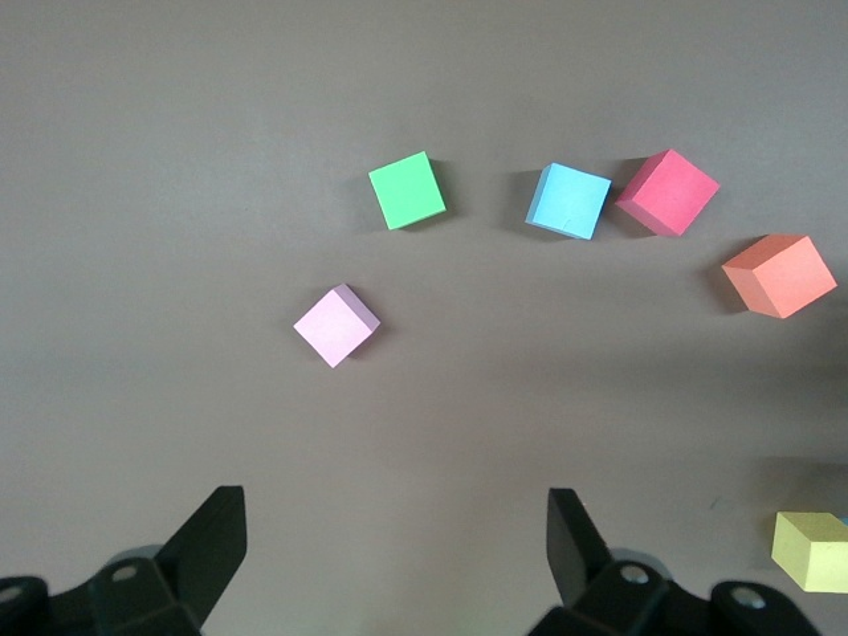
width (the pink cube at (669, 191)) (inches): 2.8
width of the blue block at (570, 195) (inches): 2.6
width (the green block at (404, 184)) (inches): 2.3
